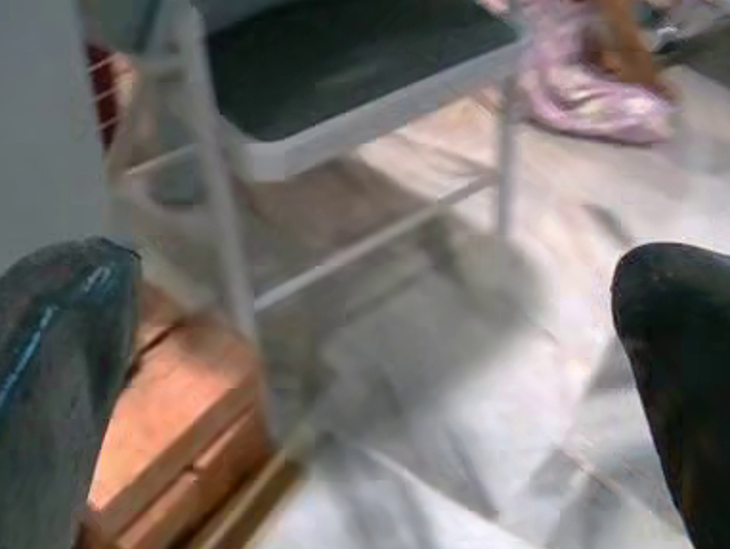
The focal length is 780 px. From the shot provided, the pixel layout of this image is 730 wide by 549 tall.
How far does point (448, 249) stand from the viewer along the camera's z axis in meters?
1.12

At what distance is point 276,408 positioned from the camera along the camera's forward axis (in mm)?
912

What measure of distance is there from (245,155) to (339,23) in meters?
0.22

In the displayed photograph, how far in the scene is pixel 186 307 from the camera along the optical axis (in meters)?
0.77

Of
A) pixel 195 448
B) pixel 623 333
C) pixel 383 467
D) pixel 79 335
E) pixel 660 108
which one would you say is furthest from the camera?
pixel 660 108

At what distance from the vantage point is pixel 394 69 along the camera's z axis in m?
0.76

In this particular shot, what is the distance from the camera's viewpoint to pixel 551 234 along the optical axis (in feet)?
3.83

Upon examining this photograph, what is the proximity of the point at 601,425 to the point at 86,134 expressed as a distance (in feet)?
2.29

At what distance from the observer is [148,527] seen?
2.245ft

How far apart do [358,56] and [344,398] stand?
402mm

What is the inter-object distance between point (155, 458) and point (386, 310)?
436 mm

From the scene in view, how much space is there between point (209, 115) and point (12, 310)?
600mm

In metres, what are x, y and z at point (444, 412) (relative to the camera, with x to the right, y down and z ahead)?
(0.093, 0.161, 0.935)

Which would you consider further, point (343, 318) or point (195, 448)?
point (343, 318)

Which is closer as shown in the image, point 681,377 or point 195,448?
point 681,377

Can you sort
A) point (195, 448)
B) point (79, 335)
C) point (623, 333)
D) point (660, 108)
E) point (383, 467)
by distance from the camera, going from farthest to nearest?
point (660, 108), point (383, 467), point (195, 448), point (623, 333), point (79, 335)

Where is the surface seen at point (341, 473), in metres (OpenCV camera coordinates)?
(-0.027, 0.218, 0.869)

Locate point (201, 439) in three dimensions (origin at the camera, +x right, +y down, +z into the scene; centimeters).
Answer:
(-14.9, 14.9, 70.9)

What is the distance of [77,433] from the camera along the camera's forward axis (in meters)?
0.08

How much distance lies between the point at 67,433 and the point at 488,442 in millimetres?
873

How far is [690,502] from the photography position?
3.51 inches

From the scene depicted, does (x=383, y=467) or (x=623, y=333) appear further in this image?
(x=383, y=467)

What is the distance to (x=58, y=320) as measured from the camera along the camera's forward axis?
2.88 inches
